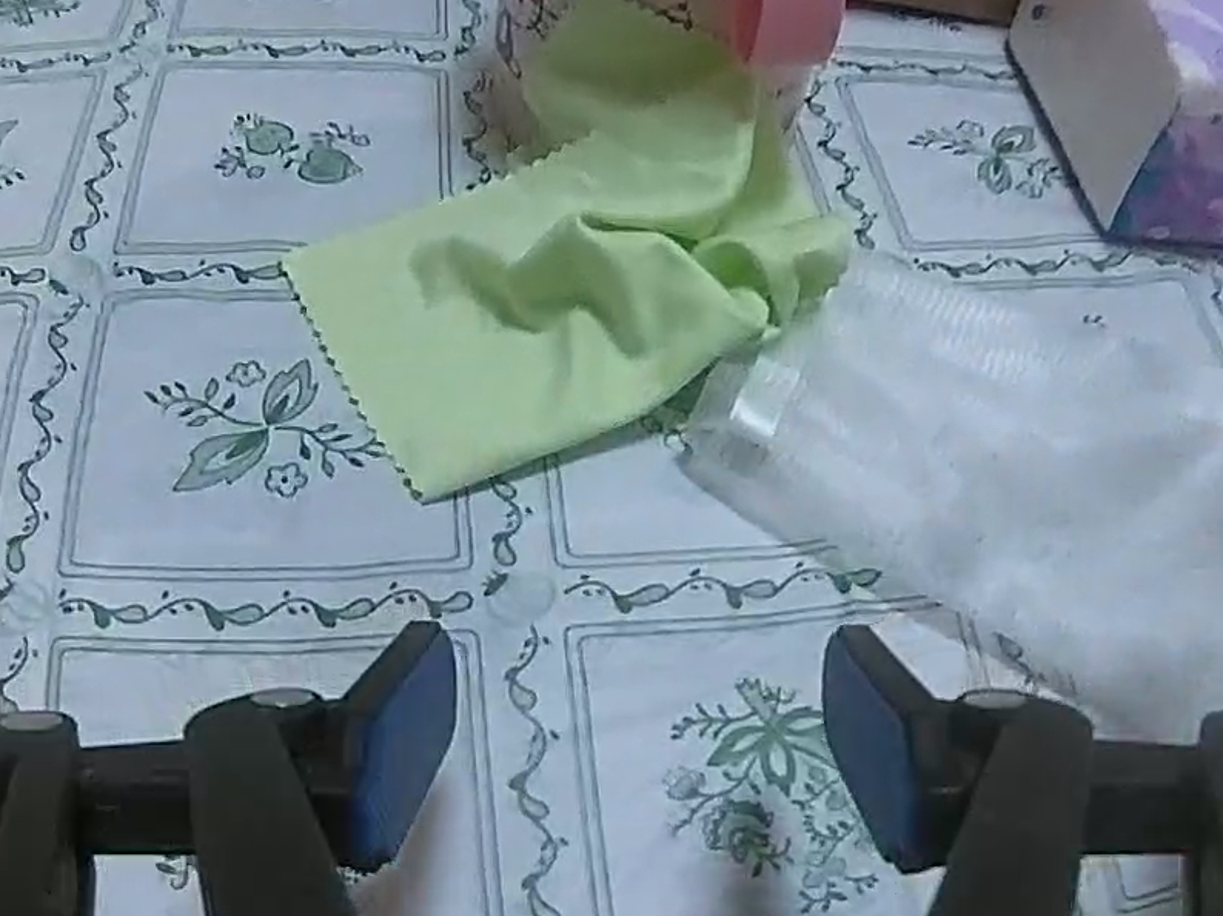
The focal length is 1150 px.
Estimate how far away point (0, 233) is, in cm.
25.4
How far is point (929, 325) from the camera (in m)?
0.28
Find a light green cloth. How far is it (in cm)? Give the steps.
Location: (515, 320)
Edge pixels: (346, 384), (761, 108)
Size in the image = √((761 − 346)² + (384 − 108)²) = 498 px
True size ≈ 11.2 cm
Distance = focal length × true size ÷ size in the image = 1150 × 11.2 ÷ 498 = 25.9 cm
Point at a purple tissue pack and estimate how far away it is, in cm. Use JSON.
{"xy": [1216, 113], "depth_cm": 26.9}
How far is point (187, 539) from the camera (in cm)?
21.6
